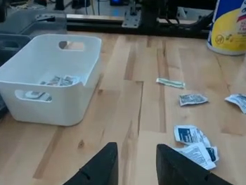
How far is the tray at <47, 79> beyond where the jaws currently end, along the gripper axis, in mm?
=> about 399 millimeters
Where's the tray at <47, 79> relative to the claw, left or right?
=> left
